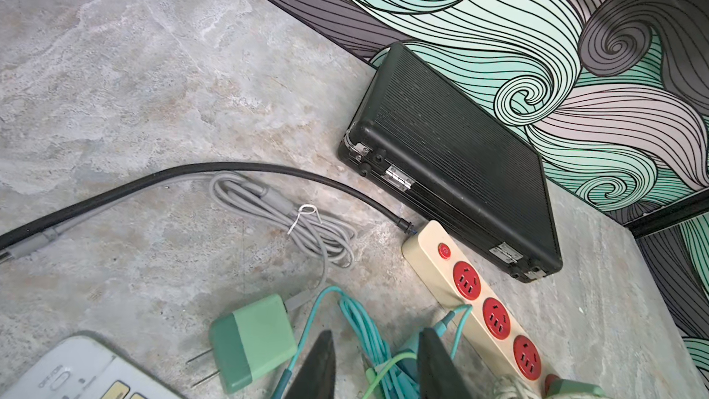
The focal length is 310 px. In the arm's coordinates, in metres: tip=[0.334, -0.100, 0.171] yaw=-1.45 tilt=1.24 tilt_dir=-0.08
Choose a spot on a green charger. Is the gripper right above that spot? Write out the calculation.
Green charger: at (252, 333)
Going straight down, the gripper lands at: (248, 395)
Gap right in the image ≈ -0.012 m
Gap up in the image ≈ 0.028 m
Image right, in the arm's axes = (cos(yaw), sin(yaw)) = (cos(-1.45), sin(-1.45)) = (0.121, -0.993)
Image up, in the arm's axes = (-sin(yaw), cos(yaw)) = (0.993, 0.121)
Move = gap right * image right + gap up * image up = -0.012 * (0.121, -0.993) + 0.028 * (0.993, 0.121) = (0.026, 0.015) m
Goal = tip + move = (0.334, -0.100) + (0.026, 0.015) = (0.360, -0.085) m
Distance to move = sqrt(0.026^2 + 0.015^2) = 0.030 m
Lined up (within 0.02 m)? 0.030 >= 0.02, so no
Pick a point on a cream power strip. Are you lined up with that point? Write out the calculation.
Cream power strip: at (498, 337)
Going straight down, the gripper lands at: (248, 395)
Gap right in the image ≈ 0.218 m
Gap up in the image ≈ 0.052 m
Image right, in the arm's axes = (cos(yaw), sin(yaw)) = (cos(-1.45), sin(-1.45)) = (0.121, -0.993)
Image up, in the arm's axes = (-sin(yaw), cos(yaw)) = (0.993, 0.121)
Move = gap right * image right + gap up * image up = 0.218 * (0.121, -0.993) + 0.052 * (0.993, 0.121) = (0.078, -0.210) m
Goal = tip + move = (0.334, -0.100) + (0.078, -0.210) = (0.412, -0.310) m
Distance to move = sqrt(0.078^2 + (-0.210)^2) = 0.224 m
Lined up (within 0.02 m)? 0.224 >= 0.02, so no
